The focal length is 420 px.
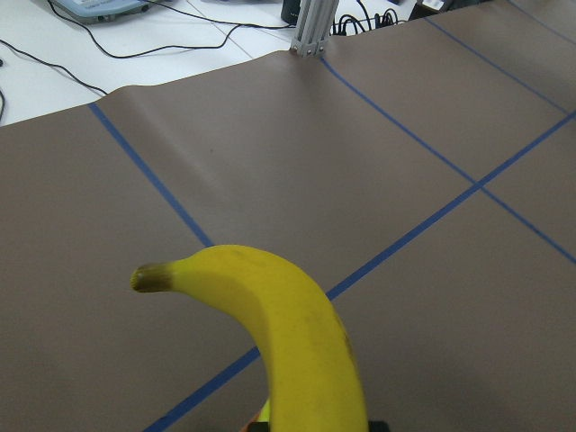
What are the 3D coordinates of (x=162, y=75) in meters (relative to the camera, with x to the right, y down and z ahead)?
(-0.243, -0.277, 0.811)

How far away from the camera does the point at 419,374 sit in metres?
0.421

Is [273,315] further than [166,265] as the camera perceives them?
No

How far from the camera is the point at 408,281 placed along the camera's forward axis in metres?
0.491

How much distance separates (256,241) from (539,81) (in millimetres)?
796

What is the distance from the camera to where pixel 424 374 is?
42.2cm

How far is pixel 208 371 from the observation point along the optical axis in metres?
0.379

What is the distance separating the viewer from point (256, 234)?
0.485 meters

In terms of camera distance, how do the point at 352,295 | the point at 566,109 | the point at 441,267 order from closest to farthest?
the point at 352,295 < the point at 441,267 < the point at 566,109

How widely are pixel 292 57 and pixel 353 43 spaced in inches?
6.20

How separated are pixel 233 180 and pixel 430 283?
0.272 metres

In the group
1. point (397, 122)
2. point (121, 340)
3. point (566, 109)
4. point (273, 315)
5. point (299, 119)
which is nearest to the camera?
point (273, 315)

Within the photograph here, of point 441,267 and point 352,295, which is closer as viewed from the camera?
point 352,295

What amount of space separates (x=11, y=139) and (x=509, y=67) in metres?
0.953

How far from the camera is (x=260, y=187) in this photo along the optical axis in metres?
0.533

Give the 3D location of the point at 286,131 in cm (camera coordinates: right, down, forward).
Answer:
(-0.2, -12.6, 61.2)

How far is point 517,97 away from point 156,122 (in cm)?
70.5

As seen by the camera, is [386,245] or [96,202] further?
[386,245]

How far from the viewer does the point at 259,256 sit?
185mm

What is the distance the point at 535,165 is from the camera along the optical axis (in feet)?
2.298

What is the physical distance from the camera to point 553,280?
0.543 meters

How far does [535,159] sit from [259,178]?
492mm

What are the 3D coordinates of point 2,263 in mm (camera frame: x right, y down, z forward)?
(-274, 44, 399)
